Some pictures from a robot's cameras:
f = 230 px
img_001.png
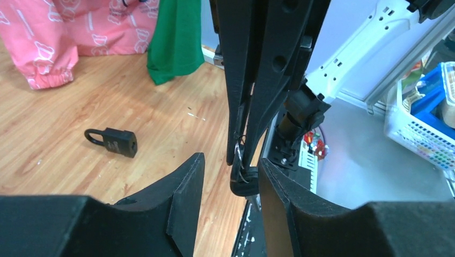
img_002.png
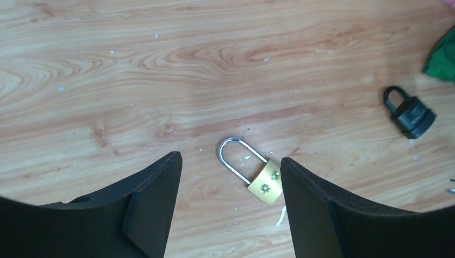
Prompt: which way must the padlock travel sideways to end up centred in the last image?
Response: left

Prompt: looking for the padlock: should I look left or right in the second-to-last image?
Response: left

